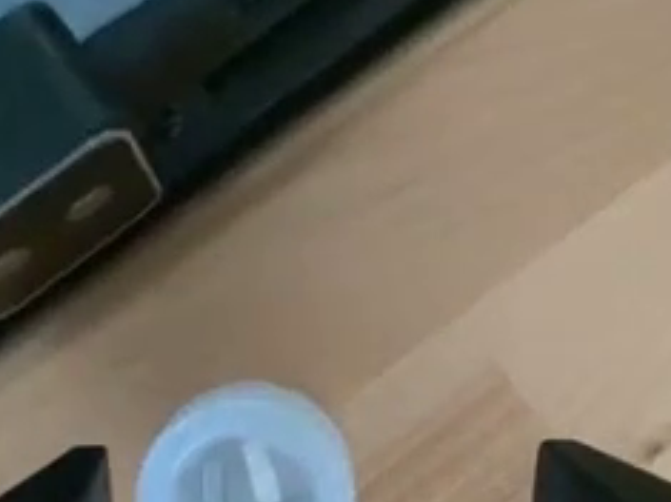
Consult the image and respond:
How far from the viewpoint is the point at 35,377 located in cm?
18.7

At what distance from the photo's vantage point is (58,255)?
16.6cm

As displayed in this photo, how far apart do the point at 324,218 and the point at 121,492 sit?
0.233 ft

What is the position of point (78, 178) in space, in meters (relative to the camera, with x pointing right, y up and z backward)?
(-0.041, 0.012, -0.145)

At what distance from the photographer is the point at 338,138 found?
19.8cm

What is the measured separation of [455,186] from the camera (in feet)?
0.646

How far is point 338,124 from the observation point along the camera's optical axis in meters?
0.199

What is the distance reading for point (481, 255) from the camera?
195 mm

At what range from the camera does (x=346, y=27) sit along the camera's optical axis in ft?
0.649

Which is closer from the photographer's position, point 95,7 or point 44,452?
point 44,452

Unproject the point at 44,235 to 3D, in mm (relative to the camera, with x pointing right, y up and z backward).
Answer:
(-50, 3, -154)

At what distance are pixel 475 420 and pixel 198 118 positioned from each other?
0.084m

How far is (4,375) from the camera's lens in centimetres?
18.7

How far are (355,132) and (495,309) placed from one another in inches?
1.86

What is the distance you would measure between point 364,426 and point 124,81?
84 mm

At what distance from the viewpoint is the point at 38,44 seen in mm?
140

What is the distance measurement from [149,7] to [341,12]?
51 mm

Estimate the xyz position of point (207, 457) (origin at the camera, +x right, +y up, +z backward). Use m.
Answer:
(-0.018, -0.029, -0.126)

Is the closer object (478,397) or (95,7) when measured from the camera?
(478,397)
